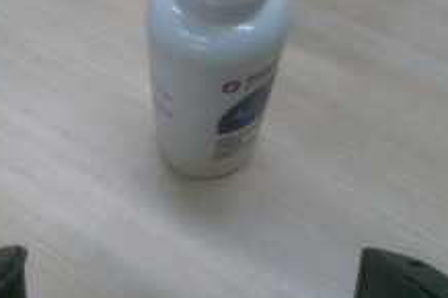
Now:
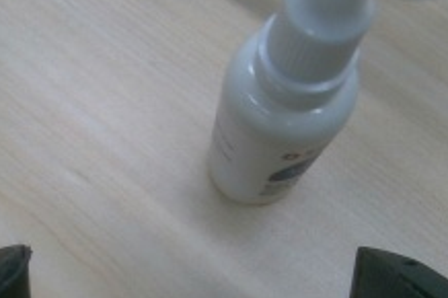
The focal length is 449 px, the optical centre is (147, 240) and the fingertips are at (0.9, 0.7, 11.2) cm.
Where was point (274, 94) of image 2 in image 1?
[198, 9]
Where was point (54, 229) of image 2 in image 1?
out of view
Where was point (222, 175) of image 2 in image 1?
[171, 144]
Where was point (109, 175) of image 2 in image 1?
[54, 169]
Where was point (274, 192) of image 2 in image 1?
[229, 152]
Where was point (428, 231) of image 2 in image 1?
[406, 179]
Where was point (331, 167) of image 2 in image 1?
[289, 129]
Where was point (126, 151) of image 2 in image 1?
[69, 142]
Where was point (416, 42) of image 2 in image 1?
[353, 2]
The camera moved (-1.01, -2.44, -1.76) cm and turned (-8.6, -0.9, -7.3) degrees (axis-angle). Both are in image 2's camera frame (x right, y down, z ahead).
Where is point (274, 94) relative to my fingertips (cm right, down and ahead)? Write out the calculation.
Same point in image 1: (198, 9)
Lens distortion: small
With the camera's turn undone = (198, 9) rotated by (8.6, 0.9, 7.3) degrees = (247, -75)
Parallax in y = -75 - 94 = -169 px
Pixels from centre = -75 - 240 = -315 px
Depth = (focal length * move down - pixels from centre * move ahead) / parallax = (449 * (-2.44) - (-315) * (-1.76)) / (-169) = (-1095.56 - 554.4) / (-169) = -1649.96 / (-169) = 9.8 cm
Right of the camera = (x - centre x) * depth / focal length = (274 - 147) * 9.8 / 449 = 2.8 cm
Down from the camera = (y - centre y) * depth / focal length = (94 - 240) * 9.8 / 449 = -3.2 cm
From the fingertips = (right, down, depth) - fingertips = (2.8, -3.2, 9.8) - (0.9, 0.7, 11.2) = (1.9, -3.9, -1.4) cm
Would the fingertips close on that exact spot? no
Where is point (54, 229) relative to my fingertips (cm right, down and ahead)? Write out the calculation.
Same point in image 1: out of view, so can't triangulate
Depth ≈ 15.2 cm
Right of the camera = (x - centre x) * depth / focal length = (54 - 147) * 15.2 / 449 = -3.1 cm
Down from the camera = (y - centre y) * depth / focal length = (229 - 240) * 15.2 / 449 = -0.4 cm
From the fingertips = (right, down, depth) - fingertips = (-3.1, -0.4, 15.2) - (0.9, 0.7, 11.2) = (-4.0, -1.1, 4.0) cm
Would the fingertips close on that exact spot? no
